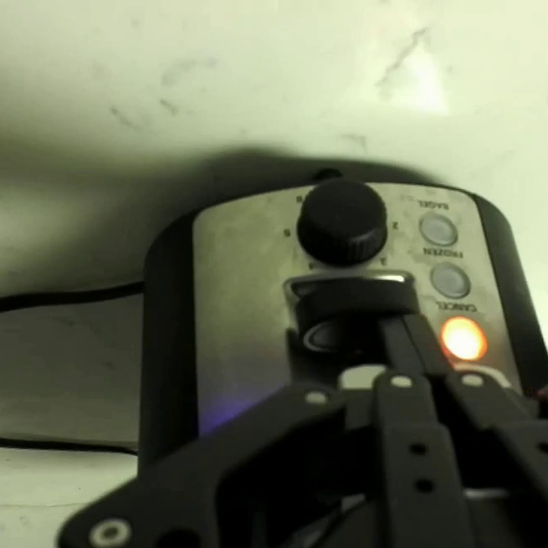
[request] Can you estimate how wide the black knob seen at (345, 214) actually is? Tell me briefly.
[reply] The black knob seen at (345, 214) is roughly 2.8 centimetres across.
